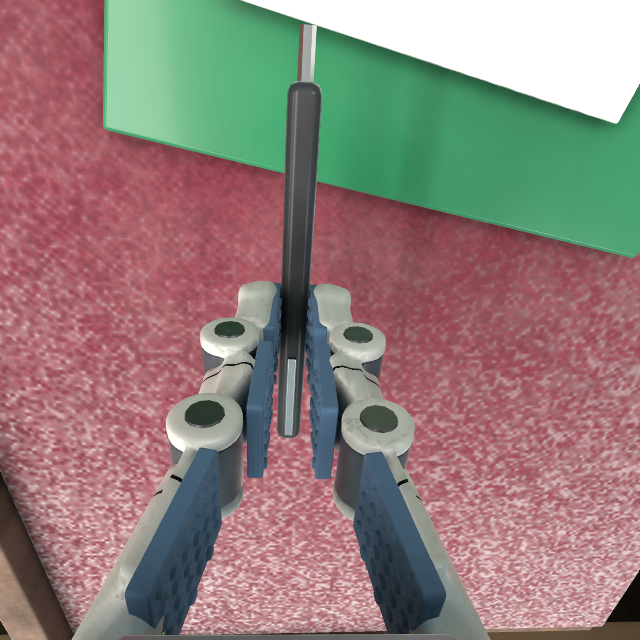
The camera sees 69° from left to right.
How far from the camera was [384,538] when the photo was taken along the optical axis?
80 millimetres

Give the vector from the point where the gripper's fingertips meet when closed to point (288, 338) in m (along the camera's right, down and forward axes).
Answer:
(-0.002, -0.001, 0.013)

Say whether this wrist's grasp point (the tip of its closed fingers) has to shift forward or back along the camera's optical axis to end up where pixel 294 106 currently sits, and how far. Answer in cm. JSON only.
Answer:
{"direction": "back", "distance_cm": 2.2}

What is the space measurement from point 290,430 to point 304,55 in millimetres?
120

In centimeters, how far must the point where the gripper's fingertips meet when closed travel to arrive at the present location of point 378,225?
8.9

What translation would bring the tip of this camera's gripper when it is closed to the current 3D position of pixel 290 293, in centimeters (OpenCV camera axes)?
(-0.1, -1.5, 0.5)

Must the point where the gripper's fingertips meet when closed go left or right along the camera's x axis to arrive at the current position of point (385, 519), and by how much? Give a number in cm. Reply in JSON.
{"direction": "right", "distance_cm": 1.9}

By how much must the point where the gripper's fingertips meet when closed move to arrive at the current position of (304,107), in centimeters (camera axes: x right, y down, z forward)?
(0.4, -6.0, -2.2)

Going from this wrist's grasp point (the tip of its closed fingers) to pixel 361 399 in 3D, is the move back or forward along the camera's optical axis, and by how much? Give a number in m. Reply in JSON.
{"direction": "back", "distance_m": 0.039}

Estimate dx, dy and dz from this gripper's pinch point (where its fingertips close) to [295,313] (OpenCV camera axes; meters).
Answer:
(0.000, -0.009, 0.009)

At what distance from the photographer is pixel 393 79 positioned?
0.553 ft

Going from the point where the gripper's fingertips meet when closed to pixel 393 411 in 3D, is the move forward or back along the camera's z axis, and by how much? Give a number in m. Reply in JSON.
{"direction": "back", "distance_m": 0.042}

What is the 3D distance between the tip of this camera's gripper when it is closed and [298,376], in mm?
26

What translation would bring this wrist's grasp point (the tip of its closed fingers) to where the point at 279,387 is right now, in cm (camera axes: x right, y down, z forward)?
(-0.6, 1.7, 2.6)

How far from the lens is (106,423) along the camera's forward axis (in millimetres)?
259

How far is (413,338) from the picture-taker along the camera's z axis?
237mm

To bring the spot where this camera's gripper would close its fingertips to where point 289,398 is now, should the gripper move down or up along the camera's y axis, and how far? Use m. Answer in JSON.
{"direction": "down", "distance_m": 0.021}

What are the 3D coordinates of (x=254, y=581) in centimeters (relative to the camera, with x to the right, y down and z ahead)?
(-4.8, 19.1, 34.2)
